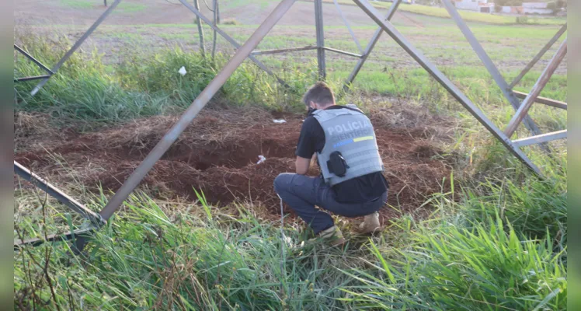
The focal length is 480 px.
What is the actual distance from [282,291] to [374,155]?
1224 millimetres

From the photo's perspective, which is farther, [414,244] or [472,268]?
[414,244]

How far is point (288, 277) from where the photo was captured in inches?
103

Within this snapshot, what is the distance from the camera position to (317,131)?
3.13 metres

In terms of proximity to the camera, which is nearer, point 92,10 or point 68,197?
point 68,197

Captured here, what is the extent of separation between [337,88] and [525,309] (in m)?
5.20

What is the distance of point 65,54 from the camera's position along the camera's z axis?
703 centimetres

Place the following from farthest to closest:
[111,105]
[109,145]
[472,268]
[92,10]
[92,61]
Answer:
[92,10]
[92,61]
[111,105]
[109,145]
[472,268]

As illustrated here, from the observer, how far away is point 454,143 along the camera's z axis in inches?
209

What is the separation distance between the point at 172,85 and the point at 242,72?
112cm

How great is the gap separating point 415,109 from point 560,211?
3764 mm

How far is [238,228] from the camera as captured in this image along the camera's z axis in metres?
3.57

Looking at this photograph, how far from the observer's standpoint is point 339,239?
10.7 feet

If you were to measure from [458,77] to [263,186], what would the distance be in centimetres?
916

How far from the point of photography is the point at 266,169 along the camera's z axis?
15.4 ft

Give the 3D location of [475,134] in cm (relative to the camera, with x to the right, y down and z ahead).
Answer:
(193, -22, 495)

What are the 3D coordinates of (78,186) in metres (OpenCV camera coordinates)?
(-1.84, 0.27, 4.12)

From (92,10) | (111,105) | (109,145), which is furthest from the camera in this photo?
(92,10)

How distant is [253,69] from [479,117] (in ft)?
14.1

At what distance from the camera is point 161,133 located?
223 inches

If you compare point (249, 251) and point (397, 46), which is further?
point (397, 46)

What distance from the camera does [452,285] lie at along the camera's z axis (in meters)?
2.29

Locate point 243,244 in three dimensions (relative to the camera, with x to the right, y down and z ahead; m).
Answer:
(-0.32, 0.61, 3.25)
